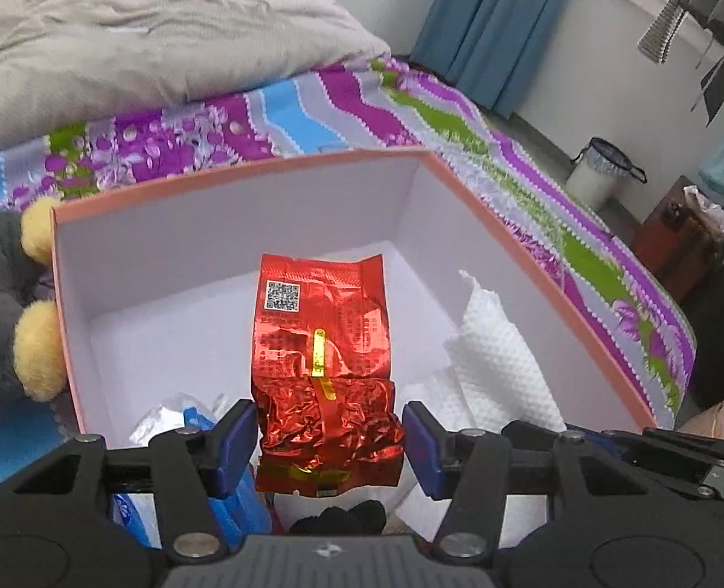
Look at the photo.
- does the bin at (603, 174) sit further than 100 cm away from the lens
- yes
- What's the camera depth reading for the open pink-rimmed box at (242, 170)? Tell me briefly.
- Approximately 30.0 cm.
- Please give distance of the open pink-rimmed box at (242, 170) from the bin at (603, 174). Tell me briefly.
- Around 185.2 cm.
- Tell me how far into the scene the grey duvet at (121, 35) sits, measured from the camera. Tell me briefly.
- Around 44.9 cm.
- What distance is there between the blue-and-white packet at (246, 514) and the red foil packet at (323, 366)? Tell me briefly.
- Best guess: 8.6 cm.
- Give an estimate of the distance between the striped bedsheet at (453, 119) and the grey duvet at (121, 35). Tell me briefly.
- ~50.6 cm
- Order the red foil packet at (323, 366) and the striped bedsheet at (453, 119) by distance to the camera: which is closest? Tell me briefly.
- The red foil packet is nearer the lens.
